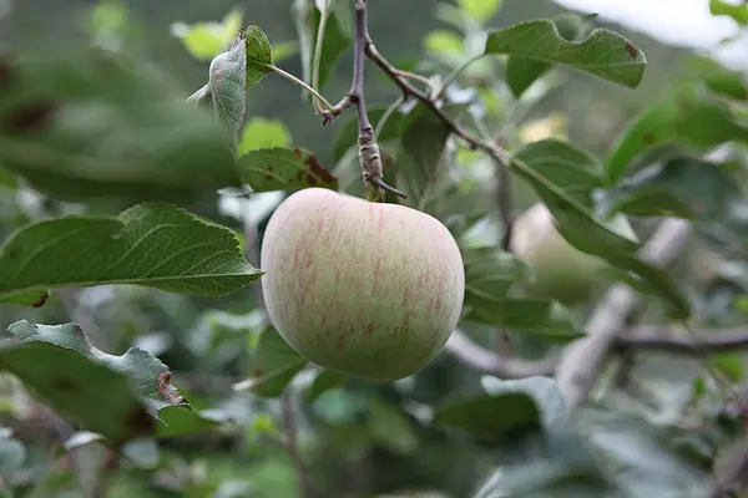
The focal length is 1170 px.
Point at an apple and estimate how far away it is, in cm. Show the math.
Position in the image: (360, 283)
Edge pixels: (266, 233), (450, 330)
Size in the image = sqrt((450 - 266)^2 + (330 - 233)^2) = 208 px
Physical size: about 7.0 cm
Depth = focal length * physical size / size in the image = 1170 * 7.0 / 208 = 39.4 cm
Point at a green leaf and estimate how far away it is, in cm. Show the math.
Position in the image: (597, 235)
Edge pixels: (514, 164), (690, 311)
Size in the image = sqrt((690 - 514)^2 + (311 - 164)^2) = 229 px
Physical size: about 9.8 cm
Depth = focal length * physical size / size in the image = 1170 * 9.8 / 229 = 50.1 cm
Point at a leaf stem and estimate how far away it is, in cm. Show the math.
Position in the image: (297, 82)
Edge pixels: (254, 62), (333, 107)
Size in the image = sqrt((333 - 254)^2 + (107 - 62)^2) = 91 px
Physical size: about 3.3 cm
Depth = focal length * physical size / size in the image = 1170 * 3.3 / 91 = 42.4 cm
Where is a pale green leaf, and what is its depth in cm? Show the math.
Position in the image: (570, 54)
Edge pixels: (489, 34), (646, 64)
Size in the image = sqrt((646 - 489)^2 + (64 - 34)^2) = 160 px
Physical size: about 6.2 cm
Depth = focal length * physical size / size in the image = 1170 * 6.2 / 160 = 45.3 cm
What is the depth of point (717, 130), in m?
0.54
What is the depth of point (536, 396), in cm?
44.6
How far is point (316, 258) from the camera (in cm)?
39.1
